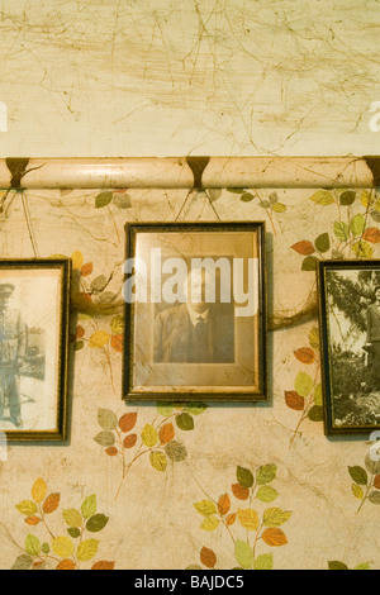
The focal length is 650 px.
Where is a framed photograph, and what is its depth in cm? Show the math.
Pixel: (195, 312)
Endpoints: (195, 223), (195, 400)
Apparent size = 400 - 223 = 177 px
Actual size ~ 43.0 cm
Distance = focal length * actual size / apparent size = 650 * 43.0 / 177 = 157.9 cm
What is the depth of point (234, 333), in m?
1.55
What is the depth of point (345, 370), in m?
1.54
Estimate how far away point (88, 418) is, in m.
1.56
